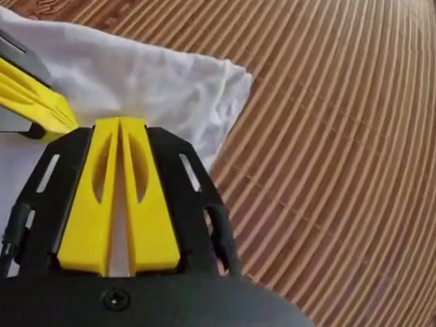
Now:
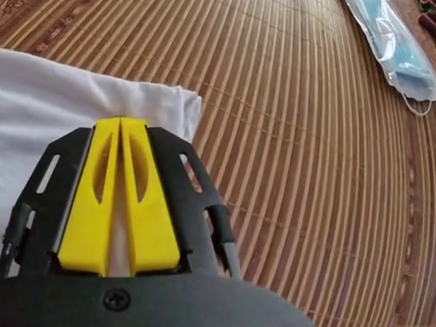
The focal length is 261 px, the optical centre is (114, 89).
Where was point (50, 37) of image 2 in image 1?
[119, 11]
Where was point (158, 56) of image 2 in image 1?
[223, 31]
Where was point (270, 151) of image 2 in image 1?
[326, 145]
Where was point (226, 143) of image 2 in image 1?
[278, 129]
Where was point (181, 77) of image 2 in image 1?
[244, 54]
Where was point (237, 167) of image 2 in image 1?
[285, 156]
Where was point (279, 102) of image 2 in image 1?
[346, 92]
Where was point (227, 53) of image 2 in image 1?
[296, 33]
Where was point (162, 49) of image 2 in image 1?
[227, 26]
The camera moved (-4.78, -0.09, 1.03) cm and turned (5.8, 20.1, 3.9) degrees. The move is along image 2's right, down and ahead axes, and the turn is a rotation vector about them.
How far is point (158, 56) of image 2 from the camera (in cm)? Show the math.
Match in image 1: (223, 31)
Lens distortion: too large to triangulate
Depth by eye ~ 39.1 cm
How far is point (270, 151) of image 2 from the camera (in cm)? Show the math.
Match in image 1: (326, 145)
Lens distortion: too large to triangulate
Depth by eye ~ 30.6 cm
